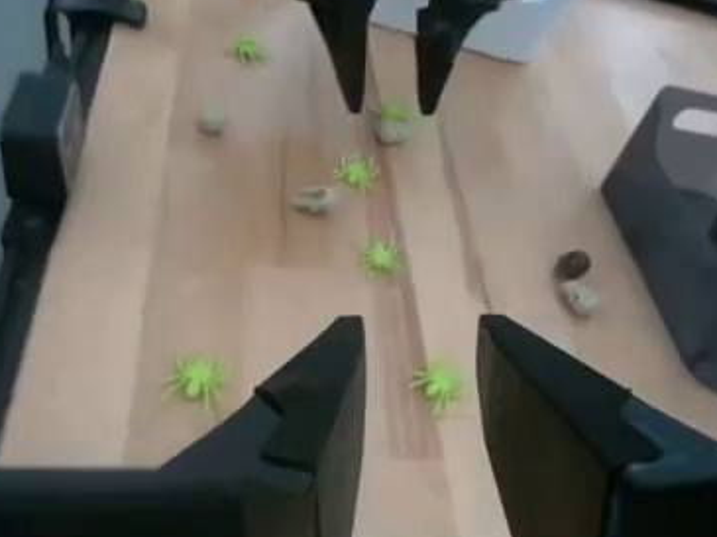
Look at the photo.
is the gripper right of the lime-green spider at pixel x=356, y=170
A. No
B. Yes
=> B. Yes
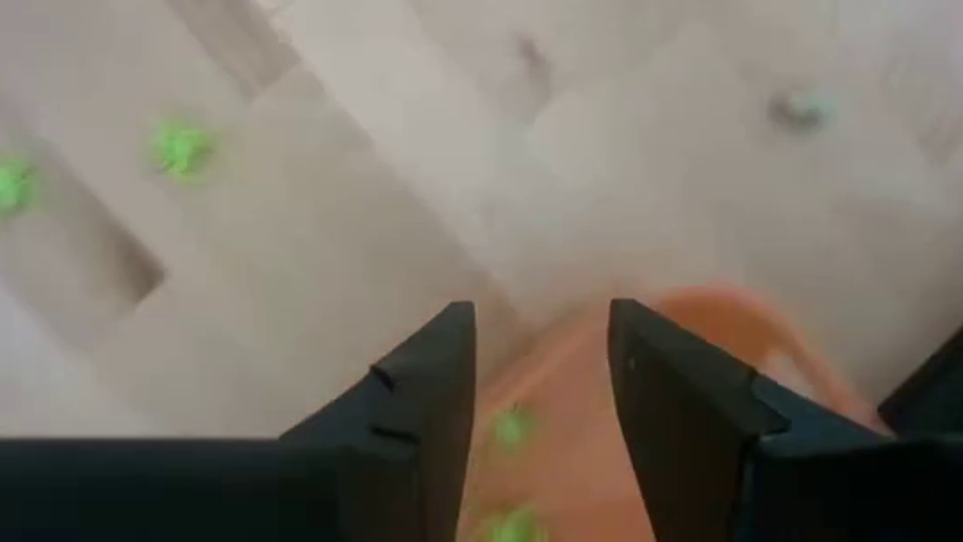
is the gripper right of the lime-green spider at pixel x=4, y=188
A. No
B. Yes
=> B. Yes
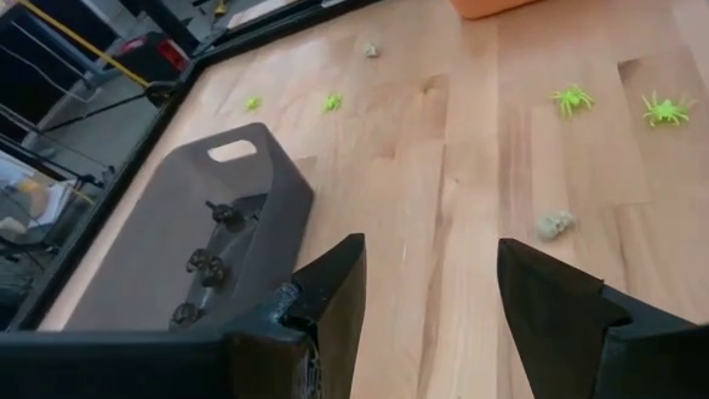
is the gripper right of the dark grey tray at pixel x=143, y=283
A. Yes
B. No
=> A. Yes
